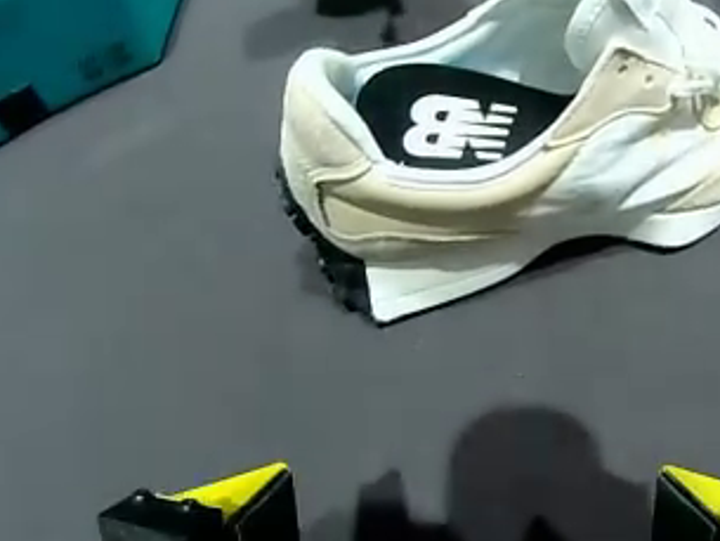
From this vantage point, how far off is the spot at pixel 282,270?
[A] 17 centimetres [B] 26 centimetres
B
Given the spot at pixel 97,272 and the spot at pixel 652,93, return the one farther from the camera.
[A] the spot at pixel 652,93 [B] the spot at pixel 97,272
B
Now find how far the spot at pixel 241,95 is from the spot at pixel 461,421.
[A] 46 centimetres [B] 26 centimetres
B
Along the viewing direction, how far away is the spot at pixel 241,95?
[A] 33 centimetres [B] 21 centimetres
A
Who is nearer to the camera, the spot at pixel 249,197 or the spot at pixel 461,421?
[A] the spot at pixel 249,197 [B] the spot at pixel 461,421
B
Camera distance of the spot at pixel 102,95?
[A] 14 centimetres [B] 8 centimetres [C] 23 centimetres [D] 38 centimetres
D
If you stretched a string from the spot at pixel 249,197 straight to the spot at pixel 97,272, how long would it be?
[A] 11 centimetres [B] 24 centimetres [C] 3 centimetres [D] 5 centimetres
A
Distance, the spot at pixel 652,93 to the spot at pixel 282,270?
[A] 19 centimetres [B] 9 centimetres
A
